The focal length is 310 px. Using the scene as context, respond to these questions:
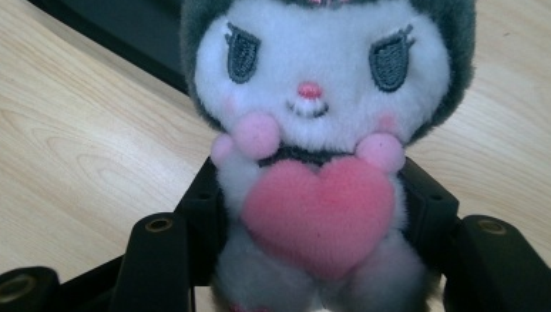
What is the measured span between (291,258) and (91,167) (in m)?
0.24

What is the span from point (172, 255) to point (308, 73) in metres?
0.05

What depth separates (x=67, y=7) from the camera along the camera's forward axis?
252 millimetres

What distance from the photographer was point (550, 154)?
0.750 ft

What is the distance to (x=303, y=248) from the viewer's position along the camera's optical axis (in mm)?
71

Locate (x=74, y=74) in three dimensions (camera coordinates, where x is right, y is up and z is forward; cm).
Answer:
(-16.4, 6.6, 25.5)

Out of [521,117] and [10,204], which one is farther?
[10,204]

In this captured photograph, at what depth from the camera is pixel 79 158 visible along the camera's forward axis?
0.26 metres

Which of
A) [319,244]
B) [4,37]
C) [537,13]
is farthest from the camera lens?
[4,37]

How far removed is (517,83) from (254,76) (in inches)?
9.65

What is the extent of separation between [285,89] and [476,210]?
228mm

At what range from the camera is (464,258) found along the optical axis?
63 millimetres

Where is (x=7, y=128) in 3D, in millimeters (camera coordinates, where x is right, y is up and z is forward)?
(-224, 23, 261)

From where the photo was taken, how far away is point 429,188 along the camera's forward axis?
7.9 centimetres

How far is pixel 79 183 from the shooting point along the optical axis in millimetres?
257

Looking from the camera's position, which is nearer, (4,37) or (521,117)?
(521,117)

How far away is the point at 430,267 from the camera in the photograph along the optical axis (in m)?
0.08
